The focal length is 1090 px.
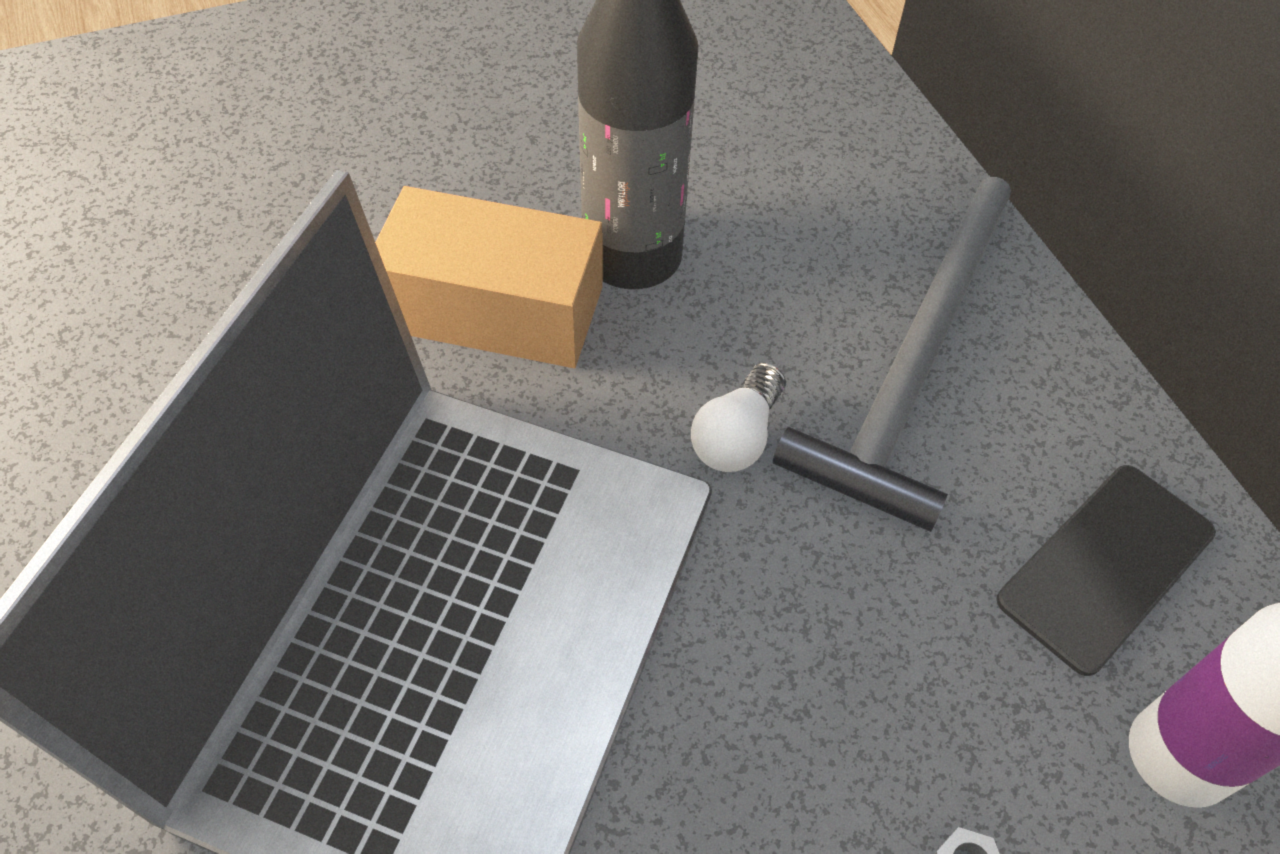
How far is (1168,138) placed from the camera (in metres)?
0.991

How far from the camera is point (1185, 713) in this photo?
564 millimetres

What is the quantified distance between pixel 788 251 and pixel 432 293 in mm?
277

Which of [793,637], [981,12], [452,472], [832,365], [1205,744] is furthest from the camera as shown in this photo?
[981,12]

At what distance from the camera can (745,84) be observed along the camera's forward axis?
0.948 m

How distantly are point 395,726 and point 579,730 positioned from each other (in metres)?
0.103

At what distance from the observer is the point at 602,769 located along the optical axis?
0.606 metres

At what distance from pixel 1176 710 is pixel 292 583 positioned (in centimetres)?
49.3

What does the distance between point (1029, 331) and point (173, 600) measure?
1.960 feet

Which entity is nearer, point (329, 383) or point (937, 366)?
point (329, 383)

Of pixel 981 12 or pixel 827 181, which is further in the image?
pixel 981 12

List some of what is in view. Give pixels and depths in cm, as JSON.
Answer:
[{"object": "hammer", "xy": [902, 386], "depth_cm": 73.6}, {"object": "phone", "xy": [1105, 569], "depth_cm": 68.1}]

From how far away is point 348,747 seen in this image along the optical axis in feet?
1.979

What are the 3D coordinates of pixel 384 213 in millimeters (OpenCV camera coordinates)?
(-199, -166, 851)

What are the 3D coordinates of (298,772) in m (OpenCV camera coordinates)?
(-0.186, 0.188, 0.595)

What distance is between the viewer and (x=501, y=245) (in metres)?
0.742

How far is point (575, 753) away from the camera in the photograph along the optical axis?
0.605 m

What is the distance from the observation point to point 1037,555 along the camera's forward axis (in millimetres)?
685
